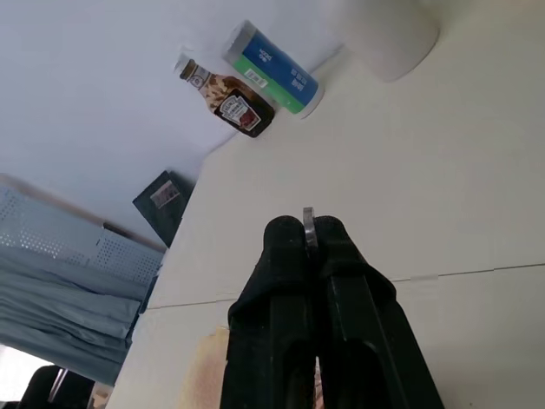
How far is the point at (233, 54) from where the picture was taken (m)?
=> Its depth is about 0.458 m.
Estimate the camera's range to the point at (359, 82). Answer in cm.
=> Somewhere near 44.1 cm.
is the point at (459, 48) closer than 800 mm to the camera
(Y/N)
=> Y.
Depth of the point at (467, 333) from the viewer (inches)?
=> About 7.9 in.
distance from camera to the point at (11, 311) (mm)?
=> Maybe 1322 mm.
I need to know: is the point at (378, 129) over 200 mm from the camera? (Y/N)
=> Y.
